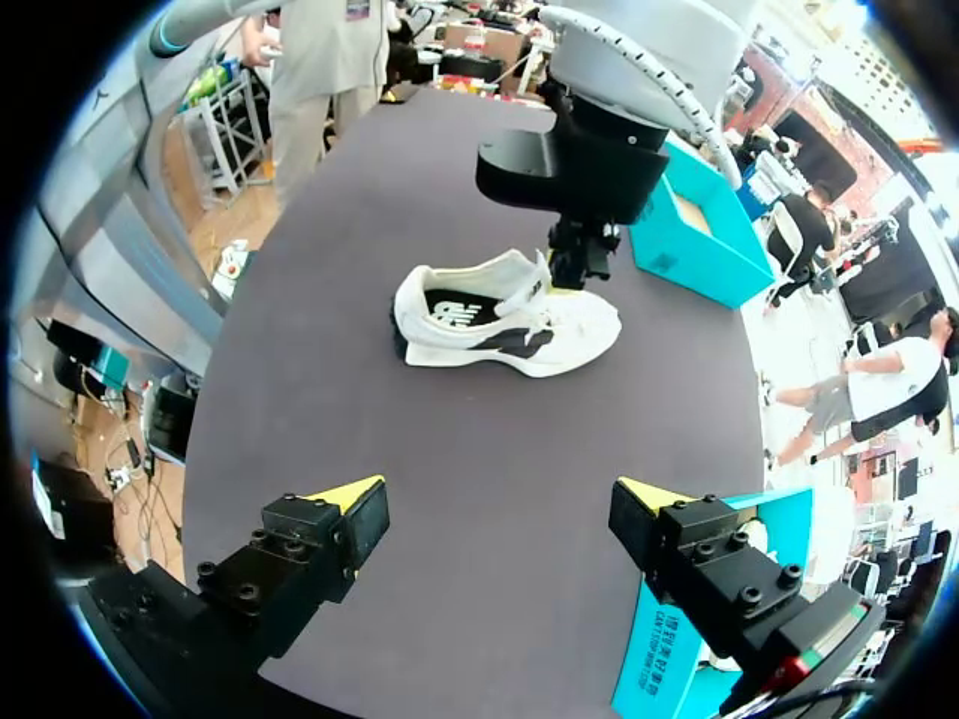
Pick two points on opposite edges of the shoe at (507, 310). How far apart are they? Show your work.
Real size ≈ 13.0 cm
Opposite edges: (503, 362), (513, 250)
Size in pixels = √((513 − 503)² + (362 − 250)²) = 112 px
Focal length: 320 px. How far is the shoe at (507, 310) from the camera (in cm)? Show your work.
Distance = focal length × real size ÷ size in pixels = 320 × 13.0 ÷ 112 = 37.1 cm
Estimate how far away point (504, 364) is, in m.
0.400
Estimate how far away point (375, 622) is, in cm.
25.6
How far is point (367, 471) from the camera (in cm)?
31.9
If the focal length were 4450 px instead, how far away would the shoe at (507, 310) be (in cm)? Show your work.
Distance = focal length × real size ÷ size in pixels = 4450 × 13.0 ÷ 112 = 516.5 cm
